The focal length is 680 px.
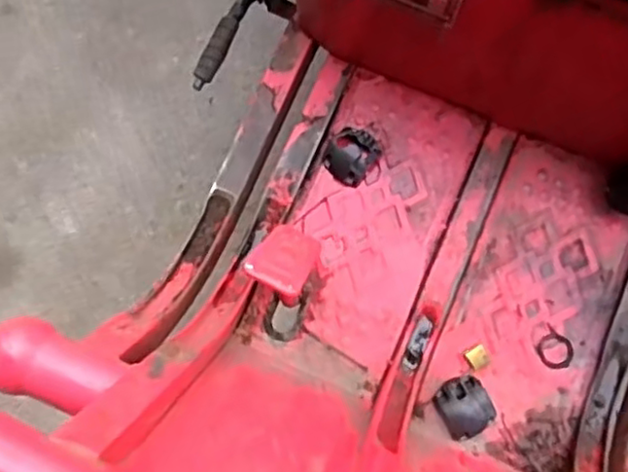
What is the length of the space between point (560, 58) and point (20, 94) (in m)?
0.818

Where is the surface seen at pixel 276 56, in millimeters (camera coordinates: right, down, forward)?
(-46, -224, 841)

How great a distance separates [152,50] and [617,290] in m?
0.780

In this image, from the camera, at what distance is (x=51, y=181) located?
3.556 ft

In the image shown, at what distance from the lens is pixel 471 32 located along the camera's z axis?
0.826 metres

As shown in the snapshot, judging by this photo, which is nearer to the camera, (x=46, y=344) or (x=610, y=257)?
(x=46, y=344)

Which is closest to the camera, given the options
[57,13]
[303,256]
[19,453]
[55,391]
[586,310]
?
[19,453]

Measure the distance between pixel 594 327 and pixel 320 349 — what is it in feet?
1.088

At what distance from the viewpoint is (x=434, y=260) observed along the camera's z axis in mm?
819

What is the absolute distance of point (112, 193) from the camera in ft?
3.529

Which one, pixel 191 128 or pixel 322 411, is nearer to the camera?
pixel 322 411

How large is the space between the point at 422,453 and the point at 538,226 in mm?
304

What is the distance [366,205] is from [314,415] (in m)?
0.255

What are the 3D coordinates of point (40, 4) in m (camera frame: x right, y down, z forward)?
(-0.440, -0.373, 1.093)

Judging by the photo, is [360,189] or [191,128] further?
[191,128]

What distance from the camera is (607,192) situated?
31.08 inches

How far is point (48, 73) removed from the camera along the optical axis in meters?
1.090

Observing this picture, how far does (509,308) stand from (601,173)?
0.638 ft

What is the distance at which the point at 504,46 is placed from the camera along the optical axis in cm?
81.3

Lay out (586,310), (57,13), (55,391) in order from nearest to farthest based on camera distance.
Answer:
(55,391) < (586,310) < (57,13)

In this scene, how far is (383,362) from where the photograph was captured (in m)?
0.809

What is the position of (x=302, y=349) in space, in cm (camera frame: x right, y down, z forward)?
(-1.3, 13.5, 81.1)

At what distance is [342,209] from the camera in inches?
32.58
